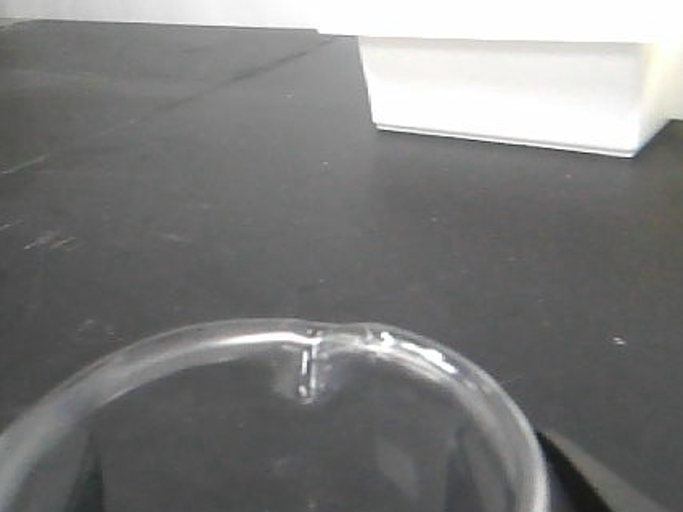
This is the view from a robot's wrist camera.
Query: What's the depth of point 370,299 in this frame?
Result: 27.4 cm.
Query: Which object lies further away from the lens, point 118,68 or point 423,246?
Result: Point 118,68.
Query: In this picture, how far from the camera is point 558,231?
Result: 31.0 cm.
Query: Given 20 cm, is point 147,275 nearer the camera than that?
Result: No.
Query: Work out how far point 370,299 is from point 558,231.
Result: 8.4 cm.
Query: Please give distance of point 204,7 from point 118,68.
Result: 14.5 cm.
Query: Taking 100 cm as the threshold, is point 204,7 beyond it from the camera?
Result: No.
